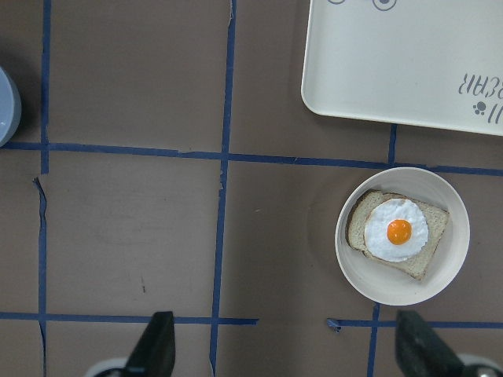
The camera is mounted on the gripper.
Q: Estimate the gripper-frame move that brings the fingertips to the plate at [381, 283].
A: Right by 176mm; down by 120mm; forward by 365mm.
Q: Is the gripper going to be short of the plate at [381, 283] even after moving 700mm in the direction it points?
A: Nope.
